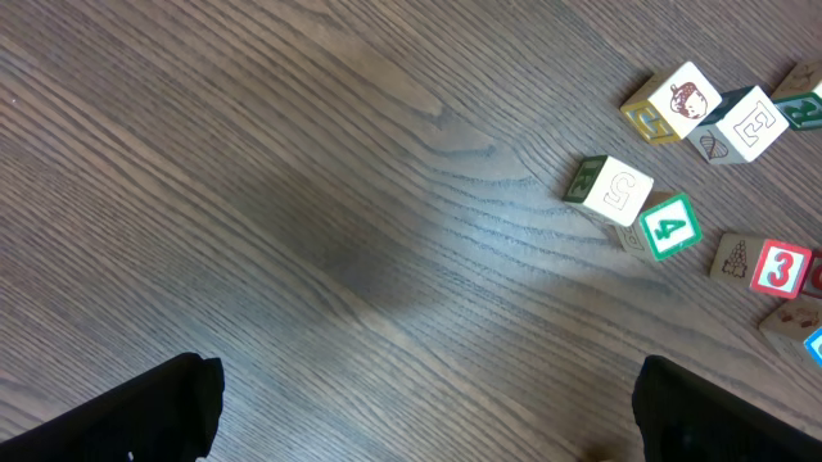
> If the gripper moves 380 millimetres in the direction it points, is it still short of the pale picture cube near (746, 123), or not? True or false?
False.
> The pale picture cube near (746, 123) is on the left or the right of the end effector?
Right.
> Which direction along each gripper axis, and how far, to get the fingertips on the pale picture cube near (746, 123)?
Right: 183 millimetres, up: 26 millimetres and forward: 158 millimetres.
